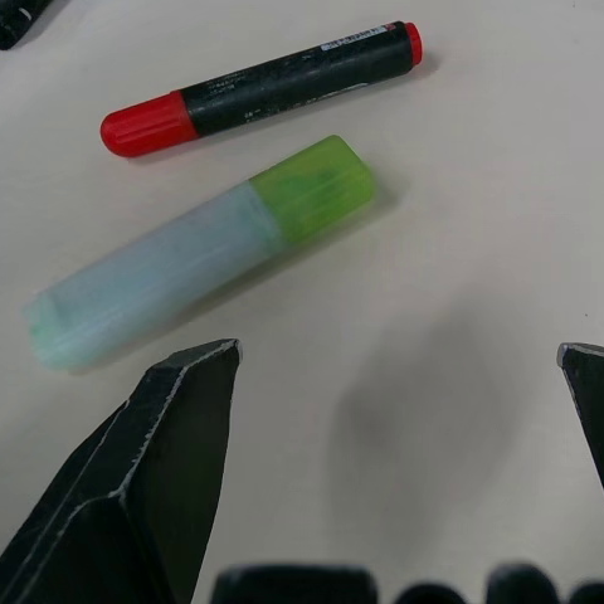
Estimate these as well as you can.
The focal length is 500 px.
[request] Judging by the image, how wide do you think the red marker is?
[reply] about 18 mm
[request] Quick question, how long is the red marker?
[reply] about 123 mm
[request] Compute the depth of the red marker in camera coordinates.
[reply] about 184 mm
